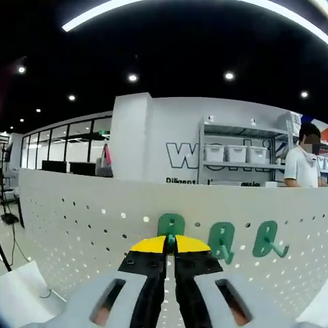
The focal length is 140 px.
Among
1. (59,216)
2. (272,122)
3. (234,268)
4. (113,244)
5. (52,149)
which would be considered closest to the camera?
(234,268)

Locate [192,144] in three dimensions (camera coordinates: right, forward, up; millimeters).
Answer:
(507, 2482, 343)

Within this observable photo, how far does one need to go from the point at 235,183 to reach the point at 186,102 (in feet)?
5.639

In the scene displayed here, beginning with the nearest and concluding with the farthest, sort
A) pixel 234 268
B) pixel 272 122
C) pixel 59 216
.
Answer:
pixel 234 268 → pixel 59 216 → pixel 272 122

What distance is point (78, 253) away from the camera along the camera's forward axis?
0.517 feet

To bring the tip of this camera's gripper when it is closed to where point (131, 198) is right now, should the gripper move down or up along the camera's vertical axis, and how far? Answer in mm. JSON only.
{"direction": "up", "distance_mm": 25}

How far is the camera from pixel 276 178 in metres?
2.057

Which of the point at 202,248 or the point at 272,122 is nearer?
the point at 202,248

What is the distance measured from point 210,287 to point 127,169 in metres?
2.449

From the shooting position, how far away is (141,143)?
238.9 cm

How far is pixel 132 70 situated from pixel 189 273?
9.556ft

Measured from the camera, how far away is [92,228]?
0.150m

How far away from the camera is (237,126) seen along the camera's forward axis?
6.109 feet

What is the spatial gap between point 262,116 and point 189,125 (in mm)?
1530

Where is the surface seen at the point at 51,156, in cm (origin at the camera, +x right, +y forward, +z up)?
(-382.6, 377.8, 27.9)

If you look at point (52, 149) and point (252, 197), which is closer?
point (252, 197)

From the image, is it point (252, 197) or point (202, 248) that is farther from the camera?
point (252, 197)

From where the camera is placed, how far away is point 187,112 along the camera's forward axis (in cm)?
255.4

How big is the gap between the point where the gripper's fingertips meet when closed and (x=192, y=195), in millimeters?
32

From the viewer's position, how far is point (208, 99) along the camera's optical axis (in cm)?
251.1

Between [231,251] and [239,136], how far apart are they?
8.548 ft

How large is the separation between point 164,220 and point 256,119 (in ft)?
9.806

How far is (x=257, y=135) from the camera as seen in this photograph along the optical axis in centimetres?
210.8

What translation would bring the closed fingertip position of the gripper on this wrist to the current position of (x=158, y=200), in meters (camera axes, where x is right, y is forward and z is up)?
(-0.023, 0.008, 0.025)

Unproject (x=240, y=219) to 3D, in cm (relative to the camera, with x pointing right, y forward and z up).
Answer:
(7.3, 11.6, -5.3)

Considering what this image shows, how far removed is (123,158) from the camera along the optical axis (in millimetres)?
2434

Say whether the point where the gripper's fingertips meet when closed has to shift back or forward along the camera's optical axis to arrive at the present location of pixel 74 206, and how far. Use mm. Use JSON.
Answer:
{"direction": "forward", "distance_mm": 32}
